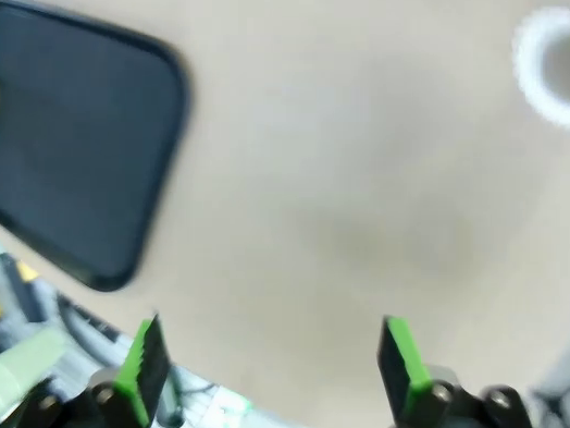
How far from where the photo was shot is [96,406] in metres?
0.088

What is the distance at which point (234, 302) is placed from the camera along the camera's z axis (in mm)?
369

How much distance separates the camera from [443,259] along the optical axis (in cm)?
31.5

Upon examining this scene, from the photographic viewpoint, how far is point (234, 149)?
0.325 meters

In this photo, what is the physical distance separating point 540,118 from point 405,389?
266mm

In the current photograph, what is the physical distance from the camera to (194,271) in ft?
1.206

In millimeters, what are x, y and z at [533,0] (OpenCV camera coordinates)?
(197, -168, 235)

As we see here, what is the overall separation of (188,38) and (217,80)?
1.77 inches

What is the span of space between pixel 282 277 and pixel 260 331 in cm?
6.5

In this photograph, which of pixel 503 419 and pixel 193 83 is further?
pixel 193 83

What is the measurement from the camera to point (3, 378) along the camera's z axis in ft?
1.611

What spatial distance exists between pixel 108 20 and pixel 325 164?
0.791 ft

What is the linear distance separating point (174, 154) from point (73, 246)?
0.551 feet

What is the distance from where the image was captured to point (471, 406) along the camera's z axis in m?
0.091

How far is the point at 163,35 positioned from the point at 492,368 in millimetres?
437

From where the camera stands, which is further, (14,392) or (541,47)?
(14,392)

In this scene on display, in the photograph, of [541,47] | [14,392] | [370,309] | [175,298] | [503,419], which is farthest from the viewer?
[14,392]

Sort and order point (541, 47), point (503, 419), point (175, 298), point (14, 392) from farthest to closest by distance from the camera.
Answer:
1. point (14, 392)
2. point (175, 298)
3. point (541, 47)
4. point (503, 419)

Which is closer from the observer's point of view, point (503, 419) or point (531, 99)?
point (503, 419)

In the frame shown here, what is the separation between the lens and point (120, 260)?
1.234ft

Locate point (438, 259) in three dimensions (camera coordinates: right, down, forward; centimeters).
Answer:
(13.0, 3.8, 31.6)

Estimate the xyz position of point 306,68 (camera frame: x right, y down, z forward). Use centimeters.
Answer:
(1.7, -11.3, 29.4)

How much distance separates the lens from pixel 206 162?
0.333 m
